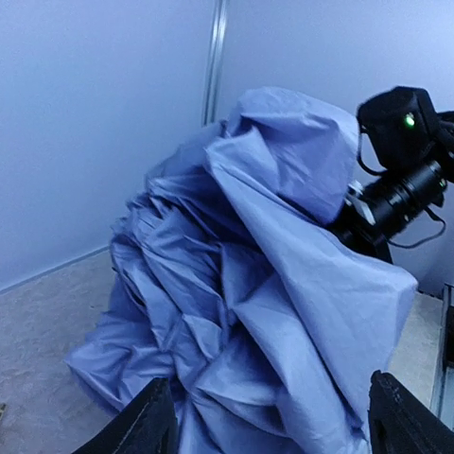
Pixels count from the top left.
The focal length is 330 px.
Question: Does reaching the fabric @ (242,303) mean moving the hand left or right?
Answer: Left

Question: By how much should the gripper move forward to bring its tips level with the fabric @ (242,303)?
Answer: About 3.6 in

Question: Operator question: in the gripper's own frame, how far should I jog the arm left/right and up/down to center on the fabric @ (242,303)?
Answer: Left: 0.6 in and down: 1.5 in

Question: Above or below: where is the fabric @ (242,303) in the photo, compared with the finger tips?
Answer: Above

